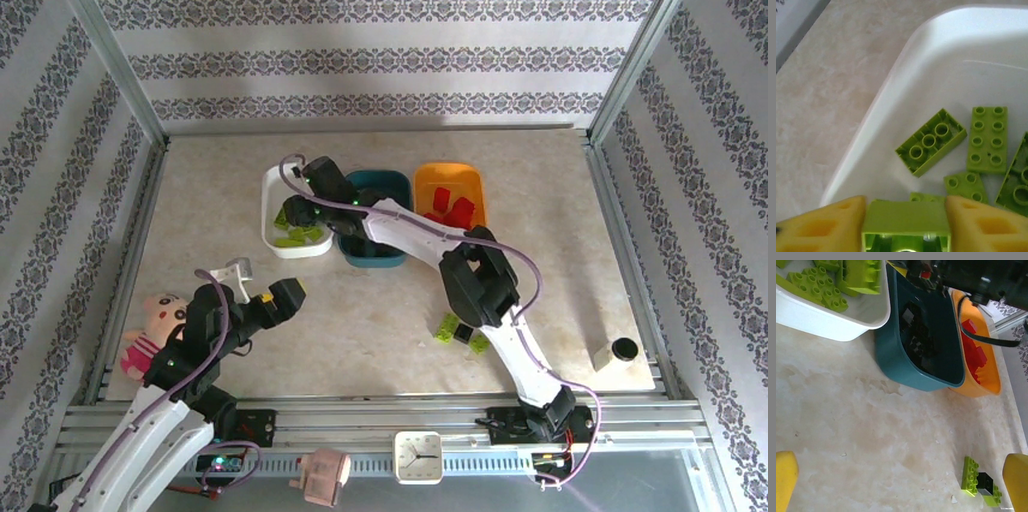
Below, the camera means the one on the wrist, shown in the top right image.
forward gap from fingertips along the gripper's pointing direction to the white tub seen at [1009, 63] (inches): 5.6
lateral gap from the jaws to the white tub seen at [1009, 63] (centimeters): right: 10.4
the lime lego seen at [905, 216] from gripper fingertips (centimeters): 1.3
